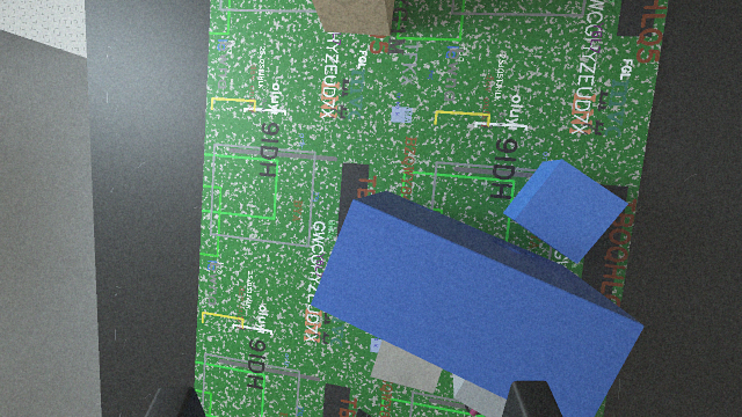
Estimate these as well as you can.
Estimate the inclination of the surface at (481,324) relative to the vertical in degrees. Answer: 90 degrees
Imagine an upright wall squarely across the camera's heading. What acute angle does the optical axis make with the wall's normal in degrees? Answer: 79 degrees
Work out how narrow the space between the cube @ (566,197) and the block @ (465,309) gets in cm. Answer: 0.8 centimeters
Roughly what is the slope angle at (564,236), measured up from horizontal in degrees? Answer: 0 degrees
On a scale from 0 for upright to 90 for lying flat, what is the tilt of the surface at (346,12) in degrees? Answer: 14 degrees
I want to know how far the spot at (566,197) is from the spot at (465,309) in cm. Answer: 10.2 centimeters
